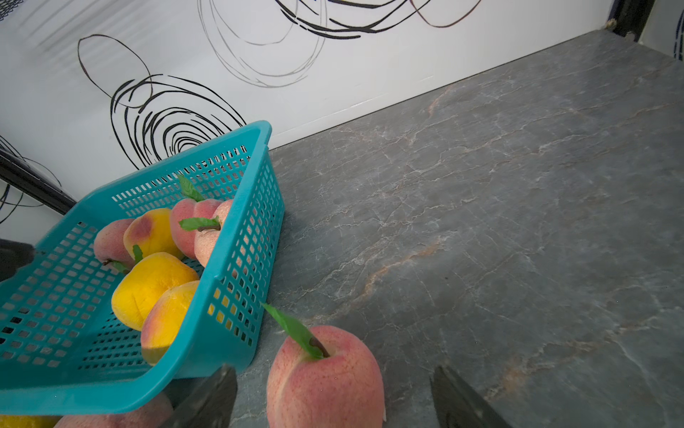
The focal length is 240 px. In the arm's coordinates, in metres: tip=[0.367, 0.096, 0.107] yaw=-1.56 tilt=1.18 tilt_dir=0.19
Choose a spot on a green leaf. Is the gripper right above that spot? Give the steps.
Green leaf: pixel (301, 335)
Going straight down, the gripper lands at: (379, 373)
Offset right in the picture ≈ -0.039 m
Offset up in the picture ≈ 0.017 m
Picture right, in the arm's axes = (cos(yaw), sin(yaw)) = (cos(-1.56), sin(-1.56)) = (0.011, -1.000)
Picture up, in the arm's axes = (-sin(yaw), cos(yaw)) = (1.000, 0.011)
Move = offset right × picture right + offset up × picture up = -0.039 × (0.011, -1.000) + 0.017 × (1.000, 0.011) = (0.017, 0.039) m
New position = tip + move = (0.367, 0.096) + (0.017, 0.039) = (0.384, 0.135) m
Distance to move = √(0.017² + 0.039²) = 0.043 m
Lined up (within 0.02 m)? 0.043 ≥ 0.02, so no
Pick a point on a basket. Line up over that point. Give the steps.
Basket: pixel (228, 325)
Going straight down, the gripper lands at: (379, 373)
Offset right in the picture ≈ -0.109 m
Offset up in the picture ≈ 0.031 m
Picture right, in the arm's axes = (cos(yaw), sin(yaw)) = (cos(-1.56), sin(-1.56)) = (0.011, -1.000)
Picture up, in the arm's axes = (-sin(yaw), cos(yaw)) = (1.000, 0.011)
Move = offset right × picture right + offset up × picture up = -0.109 × (0.011, -1.000) + 0.031 × (1.000, 0.011) = (0.030, 0.109) m
New position = tip + move = (0.367, 0.096) + (0.030, 0.109) = (0.397, 0.205) m
Distance to move = √(0.030² + 0.109²) = 0.113 m
Lined up already (within 0.02 m)? 0.113 ≥ 0.02, so no
